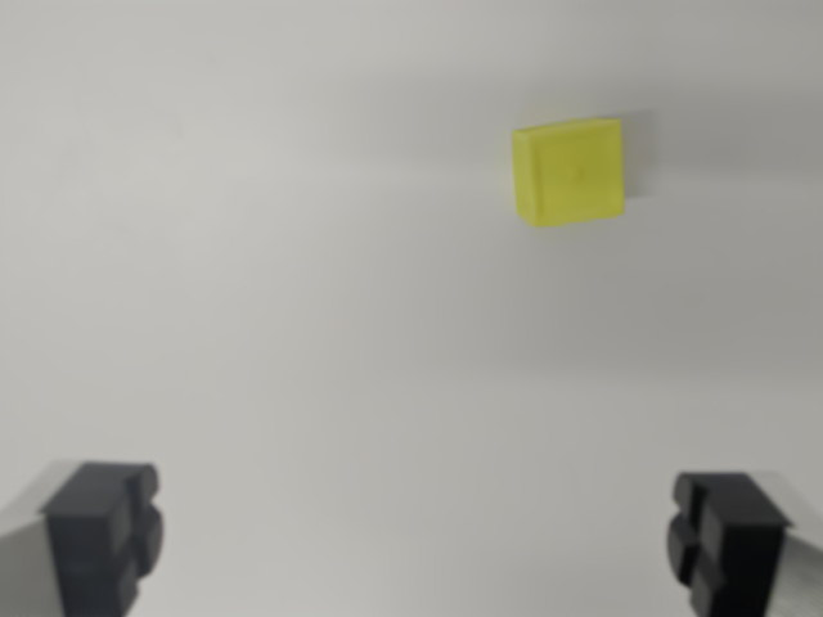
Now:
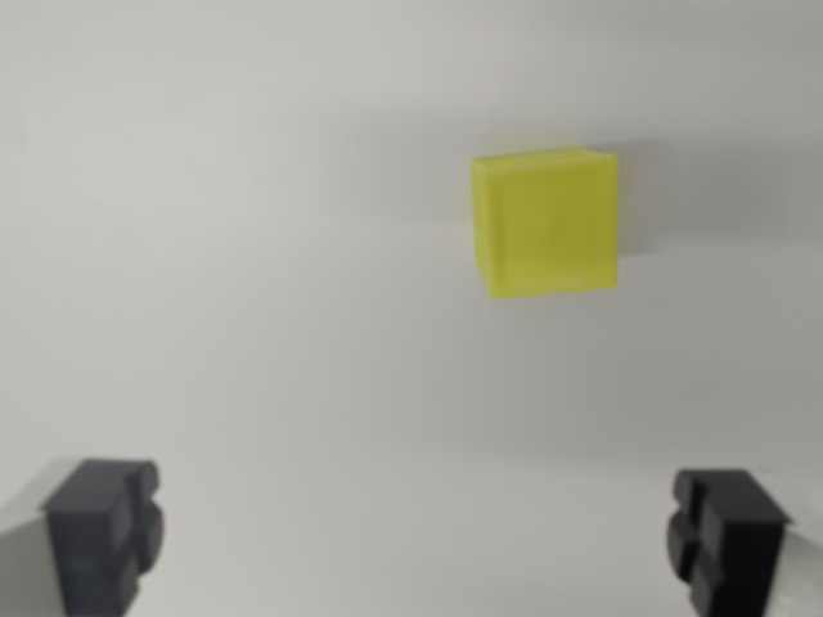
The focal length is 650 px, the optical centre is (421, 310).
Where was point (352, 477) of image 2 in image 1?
[428, 382]
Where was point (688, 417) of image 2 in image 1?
[684, 321]
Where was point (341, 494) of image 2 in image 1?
[420, 396]
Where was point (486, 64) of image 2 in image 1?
[521, 60]
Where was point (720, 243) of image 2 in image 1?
[701, 184]
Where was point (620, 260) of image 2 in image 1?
[626, 201]
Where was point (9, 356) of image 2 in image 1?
[169, 300]
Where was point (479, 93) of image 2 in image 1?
[516, 81]
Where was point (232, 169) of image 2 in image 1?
[335, 148]
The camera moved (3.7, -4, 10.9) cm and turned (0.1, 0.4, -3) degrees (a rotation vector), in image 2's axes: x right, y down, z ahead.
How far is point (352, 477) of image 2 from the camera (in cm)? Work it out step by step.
In image 1: (428, 382)
Lens distortion: small
Corrected for the turn = (428, 382) rotated by (-0.1, -0.4, 3) degrees = (420, 383)
Shift in y = 383 − 477 = -94 px
Pixels from centre = 383 − 310 = 73 px
Depth = (focal length × move down − pixels from centre × move ahead) / shift = (650 × (-4) − 73 × 10.9) / (-94) = (-2600 − 795.7) / (-94) = -3395.7 / (-94) = 36.1 cm
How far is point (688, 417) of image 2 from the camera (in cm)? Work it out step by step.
In image 1: (684, 321)
Lens distortion: small
Corrected for the turn = (684, 321) rotated by (-0.1, -0.4, 3) degrees = (678, 336)
Shift in y = 336 − 417 = -81 px
Pixels from centre = 336 − 310 = 26 px
Depth = (focal length × move down − pixels from centre × move ahead) / shift = (650 × (-4) − 26 × 10.9) / (-81) = (-2600 − 283.4) / (-81) = -2883.4 / (-81) = 35.6 cm
